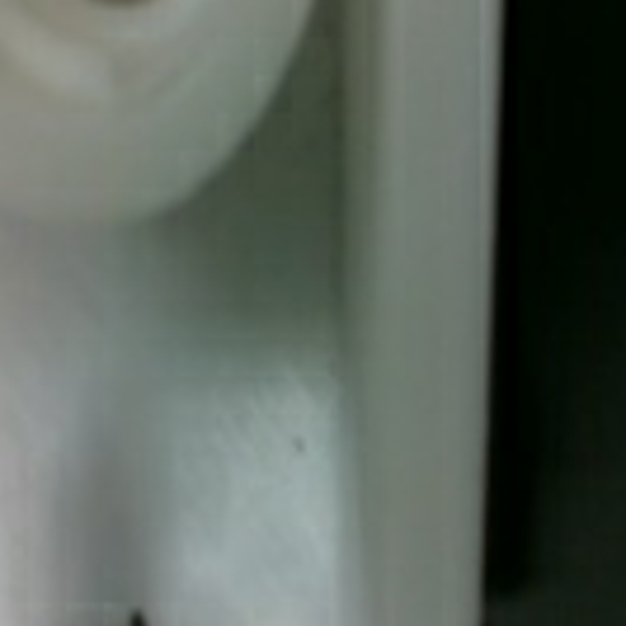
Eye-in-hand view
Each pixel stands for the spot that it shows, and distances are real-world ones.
distance point (571, 487) to point (77, 501) = 6 centimeters
point (350, 303) depth estimate = 8 centimeters
point (167, 313) observed depth = 8 centimeters
